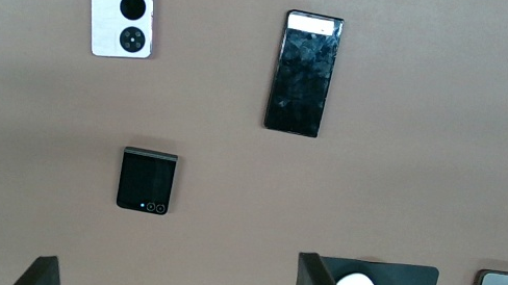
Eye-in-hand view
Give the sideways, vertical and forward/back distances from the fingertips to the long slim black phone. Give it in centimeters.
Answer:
Approximately 13.7 cm to the right, 7.6 cm up and 36.8 cm forward.
